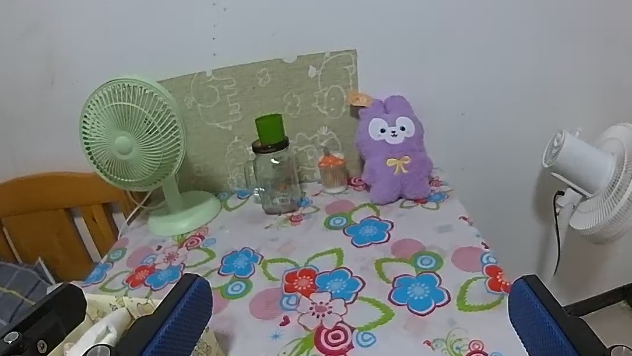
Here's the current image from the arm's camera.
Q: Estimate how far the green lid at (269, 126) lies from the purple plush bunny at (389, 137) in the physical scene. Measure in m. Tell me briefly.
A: 0.228 m
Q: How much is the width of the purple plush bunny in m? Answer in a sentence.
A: That'd be about 0.124 m.
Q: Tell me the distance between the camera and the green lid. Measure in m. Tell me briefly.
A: Estimated at 0.637 m.
